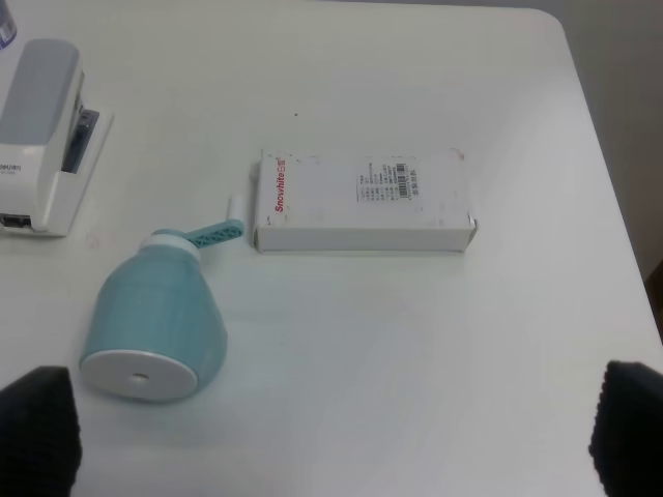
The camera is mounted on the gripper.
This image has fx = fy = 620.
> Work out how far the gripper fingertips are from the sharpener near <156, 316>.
About 22.0 centimeters
